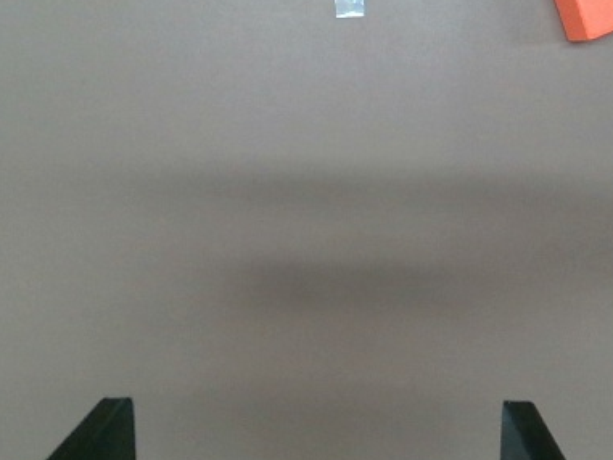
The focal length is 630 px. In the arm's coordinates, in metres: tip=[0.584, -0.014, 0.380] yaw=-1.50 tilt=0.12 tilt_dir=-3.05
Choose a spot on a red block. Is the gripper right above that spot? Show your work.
Red block: pixel (599, 2)
Spot straight below the gripper: (345, 158)
Gap right in the picture ≈ 0.197 m
Gap up in the picture ≈ 0.125 m
Picture right, in the arm's axes = (cos(yaw), sin(yaw)) = (cos(-1.50), sin(-1.50)) = (0.071, -0.997)
Picture up, in the arm's axes = (-sin(yaw), cos(yaw)) = (0.997, 0.071)
Move = gap right × picture right + gap up × picture up = 0.197 × (0.071, -0.997) + 0.125 × (0.997, 0.071) = (0.139, -0.188) m
New position = tip + move = (0.584, -0.014) + (0.139, -0.188) = (0.723, -0.202) m
Length of the move = √(0.139² + (-0.188)²) = 0.234 m
Lined up (within 0.02 m)? 0.234 ≥ 0.02, so no
